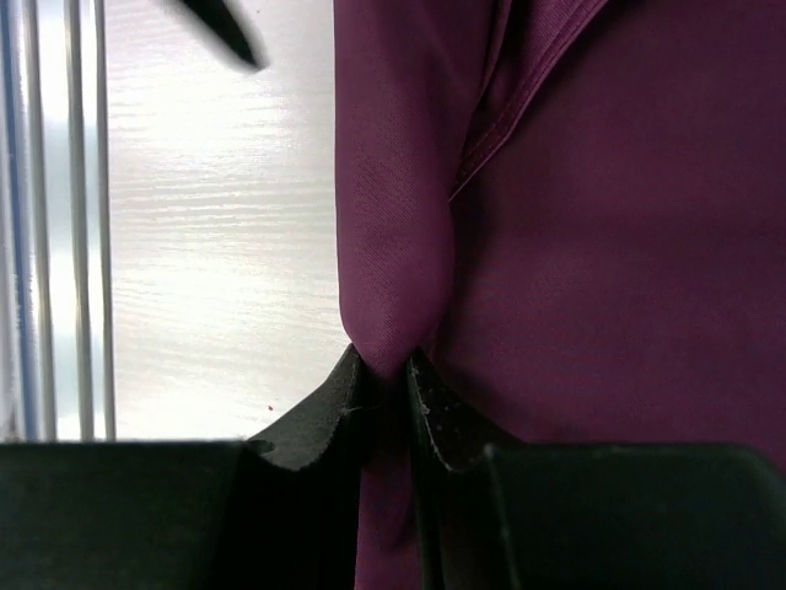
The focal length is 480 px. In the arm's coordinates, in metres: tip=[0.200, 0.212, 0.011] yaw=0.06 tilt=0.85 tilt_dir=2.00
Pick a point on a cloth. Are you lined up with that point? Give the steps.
Cloth: pixel (560, 171)
Going straight down, the gripper lands at: (394, 357)
Gap right in the image: about 0.050 m
Gap up in the image: about 0.056 m
Image right, in the arm's axes = (cos(yaw), sin(yaw)) = (cos(0.06), sin(0.06)) = (0.998, 0.060)
Image up, in the arm's axes = (-sin(yaw), cos(yaw)) = (-0.060, 0.998)
Move = gap right * image right + gap up * image up = 0.050 * (0.998, 0.060) + 0.056 * (-0.060, 0.998) = (0.047, 0.059) m
New position = tip + move = (0.200, 0.212) + (0.047, 0.059) = (0.247, 0.271) m
Length of the move = sqrt(0.047^2 + 0.059^2) = 0.075 m
Lined up (within 0.02 m)? 0.075 >= 0.02, so no
